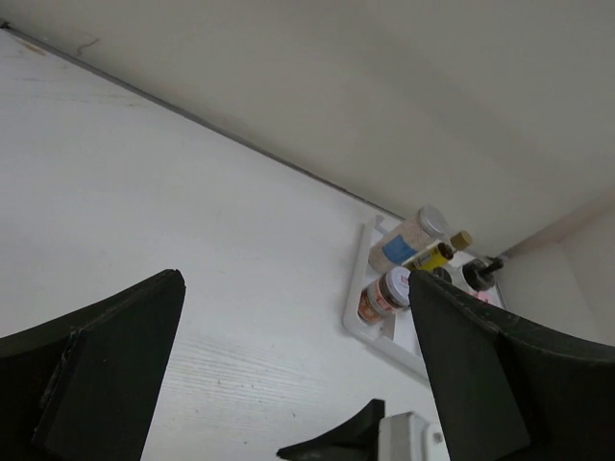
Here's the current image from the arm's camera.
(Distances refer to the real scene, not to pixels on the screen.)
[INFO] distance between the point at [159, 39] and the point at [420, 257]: 22.2 inches
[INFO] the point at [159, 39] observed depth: 21.8 inches
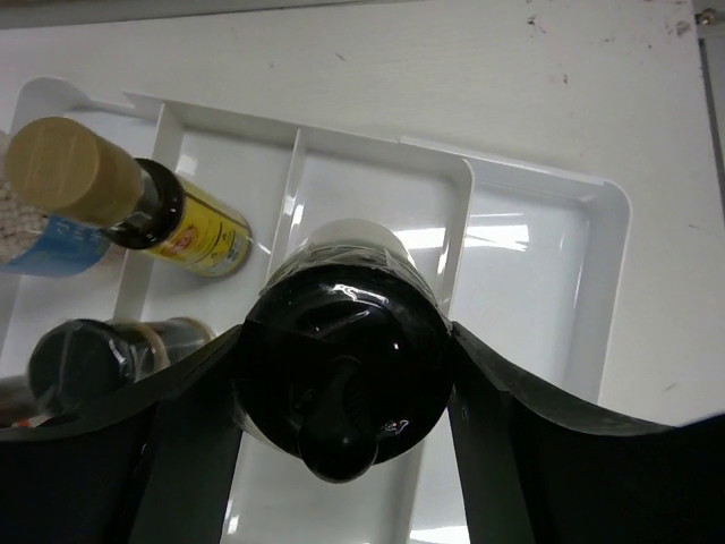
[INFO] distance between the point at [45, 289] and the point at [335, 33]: 9.7 inches
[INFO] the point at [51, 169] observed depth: 5.0 inches
